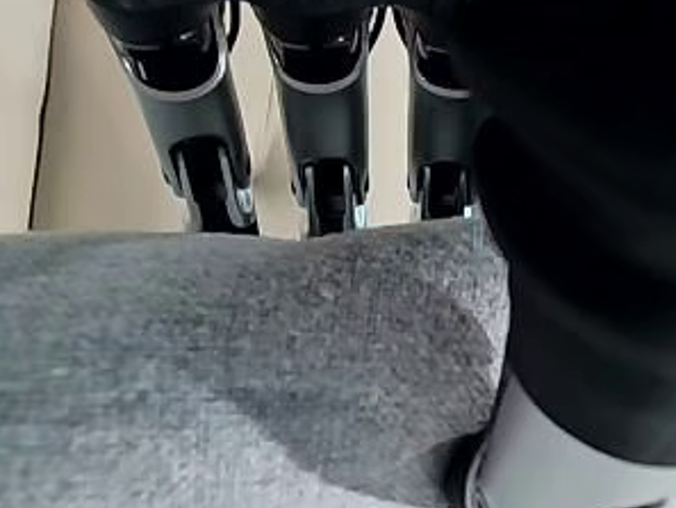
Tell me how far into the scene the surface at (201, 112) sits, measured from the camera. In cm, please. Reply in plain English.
Relative to the camera, the surface at (201, 112) sits at a depth of 14.8 cm.
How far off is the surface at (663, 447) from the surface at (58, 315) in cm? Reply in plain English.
The distance of the surface at (58, 315) from the surface at (663, 447) is about 9.2 cm.
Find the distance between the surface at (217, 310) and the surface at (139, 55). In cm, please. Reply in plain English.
As the crow flies, the surface at (217, 310) to the surface at (139, 55) is 4.9 cm.
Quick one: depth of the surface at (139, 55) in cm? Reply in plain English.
From where the picture was taken, the surface at (139, 55) is about 13.6 cm away.
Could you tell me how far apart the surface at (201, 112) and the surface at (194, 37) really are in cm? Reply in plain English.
The Euclidean distance from the surface at (201, 112) to the surface at (194, 37) measures 1.5 cm.
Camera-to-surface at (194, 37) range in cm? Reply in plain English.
In this image, the depth of the surface at (194, 37) is roughly 13.7 cm.
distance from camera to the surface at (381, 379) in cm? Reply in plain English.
The depth of the surface at (381, 379) is 11.7 cm.
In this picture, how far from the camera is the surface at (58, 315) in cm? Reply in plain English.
As far as I can tell, the surface at (58, 315) is 11.8 cm from the camera.
